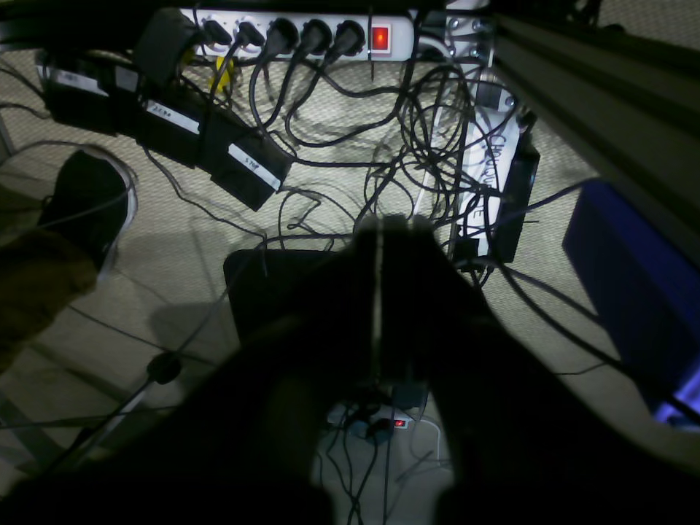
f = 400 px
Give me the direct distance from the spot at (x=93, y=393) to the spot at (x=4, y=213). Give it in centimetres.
Somewhere around 54.7 centimetres.
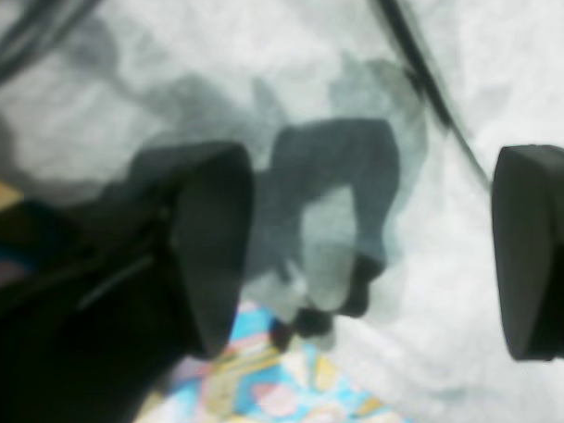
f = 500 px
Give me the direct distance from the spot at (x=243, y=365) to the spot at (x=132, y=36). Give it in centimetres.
Somewhere around 8.4 centimetres.
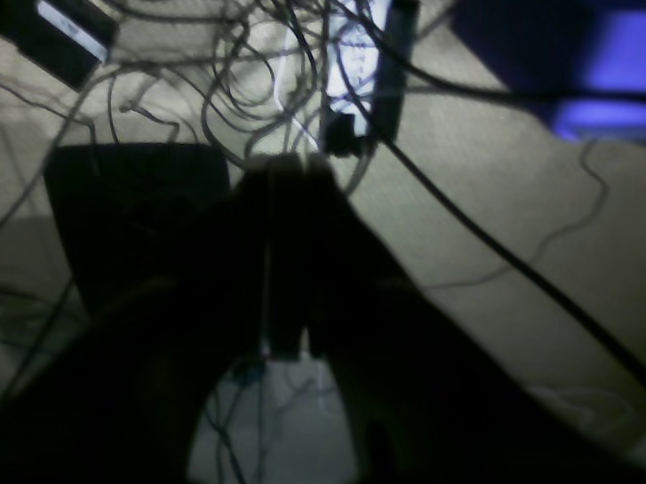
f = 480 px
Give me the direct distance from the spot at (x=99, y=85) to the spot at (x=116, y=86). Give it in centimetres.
Somewhere around 2.0 centimetres.
